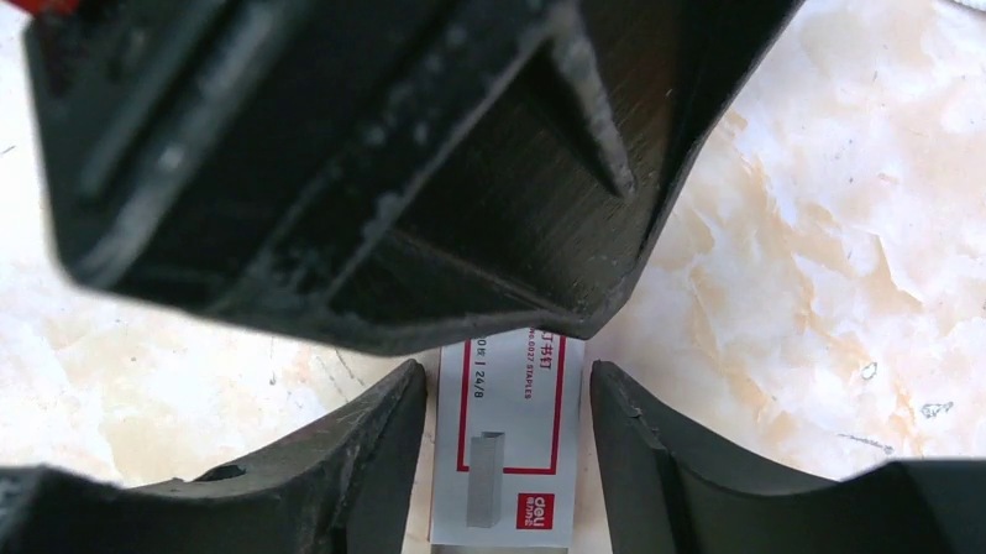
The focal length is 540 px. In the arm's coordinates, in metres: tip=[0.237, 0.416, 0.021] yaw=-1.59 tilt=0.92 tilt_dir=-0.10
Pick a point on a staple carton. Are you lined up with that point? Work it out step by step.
Staple carton: pixel (513, 458)
Spot straight below the gripper: (510, 374)
Gap right in the image ~ 0.000 m
Gap up in the image ~ -0.022 m
Image right, in the arm's axes = (cos(yaw), sin(yaw)) = (cos(-1.59), sin(-1.59)) = (-0.019, -1.000)
Image up, in the arm's axes = (-sin(yaw), cos(yaw)) = (1.000, -0.019)
Move = gap right * image right + gap up * image up = 0.000 * (-0.019, -1.000) + (-0.022) * (1.000, -0.019) = (-0.022, 0.000) m
Target = tip + move = (0.237, 0.416) + (-0.022, 0.000) = (0.215, 0.416) m
Length of the move = sqrt((-0.022)**2 + 0.000**2) = 0.022 m
Lined up (within 0.02 m)? 0.022 >= 0.02, so no
